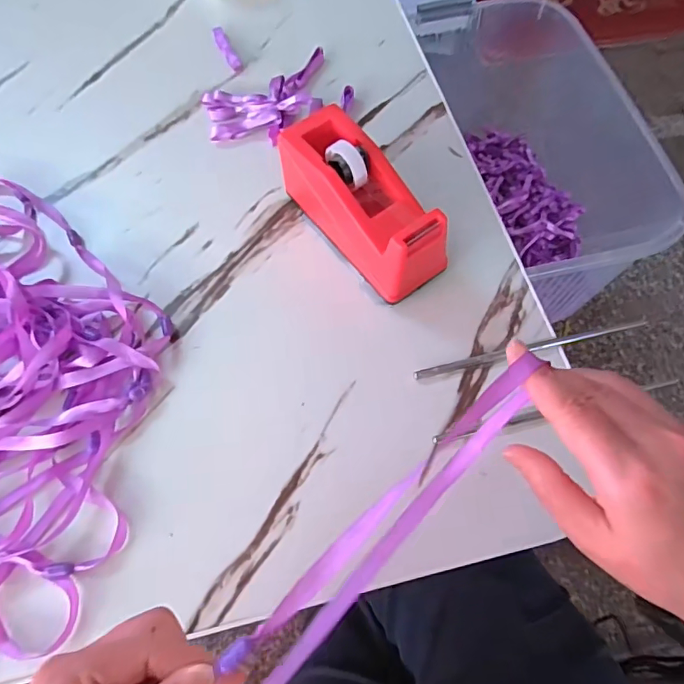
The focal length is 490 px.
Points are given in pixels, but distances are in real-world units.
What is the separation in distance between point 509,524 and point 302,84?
0.45m

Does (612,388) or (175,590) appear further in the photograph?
(175,590)

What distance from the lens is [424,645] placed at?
38.9cm

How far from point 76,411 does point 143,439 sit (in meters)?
0.05

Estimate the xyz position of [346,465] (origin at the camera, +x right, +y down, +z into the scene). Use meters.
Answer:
(0.003, 0.086, 0.337)

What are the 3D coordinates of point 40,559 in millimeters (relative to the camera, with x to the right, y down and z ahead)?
(-194, 140, 312)

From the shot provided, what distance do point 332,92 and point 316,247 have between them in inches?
7.54

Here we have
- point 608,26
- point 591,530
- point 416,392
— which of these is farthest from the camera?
point 608,26

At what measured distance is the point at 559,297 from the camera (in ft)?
2.44

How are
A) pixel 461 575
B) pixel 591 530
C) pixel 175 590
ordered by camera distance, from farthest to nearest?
pixel 461 575 > pixel 175 590 > pixel 591 530

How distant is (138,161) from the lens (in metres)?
0.46

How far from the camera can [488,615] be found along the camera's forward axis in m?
0.38

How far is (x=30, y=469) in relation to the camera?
1.073 feet

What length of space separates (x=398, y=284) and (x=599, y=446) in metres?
0.19

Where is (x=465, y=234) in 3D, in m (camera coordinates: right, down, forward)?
(0.105, -0.092, 0.414)

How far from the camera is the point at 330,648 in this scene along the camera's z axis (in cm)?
41.5

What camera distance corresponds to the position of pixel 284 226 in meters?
0.42

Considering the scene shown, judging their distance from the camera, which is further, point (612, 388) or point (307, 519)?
point (307, 519)

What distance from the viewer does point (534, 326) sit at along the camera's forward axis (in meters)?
0.38

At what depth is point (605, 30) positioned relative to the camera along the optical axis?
5.746 feet

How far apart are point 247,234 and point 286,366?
129 mm

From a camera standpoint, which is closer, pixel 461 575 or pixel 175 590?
pixel 175 590

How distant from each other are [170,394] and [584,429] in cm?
27.7
